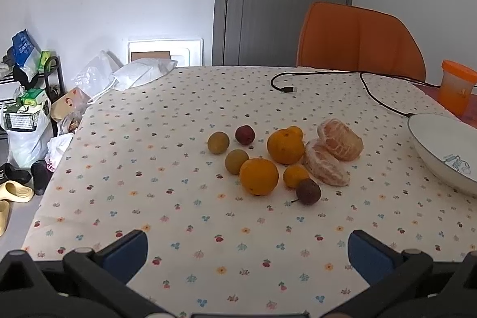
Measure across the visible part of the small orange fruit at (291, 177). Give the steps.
Actual size ≈ 2.6 cm
Edge pixels: (284, 182), (305, 168)
Size in pixels = √((305 − 284)² + (182 − 168)²) = 25 px
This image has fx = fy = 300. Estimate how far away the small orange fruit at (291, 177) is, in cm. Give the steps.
Distance = focal length × actual size ÷ size in pixels = 300 × 2.6 ÷ 25 = 31.2 cm
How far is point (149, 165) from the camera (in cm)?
33.2
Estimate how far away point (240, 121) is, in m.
0.44
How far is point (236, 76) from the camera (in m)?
0.60
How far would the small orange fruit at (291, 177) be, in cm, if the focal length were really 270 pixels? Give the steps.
Distance = focal length × actual size ÷ size in pixels = 270 × 2.6 ÷ 25 = 28.1 cm
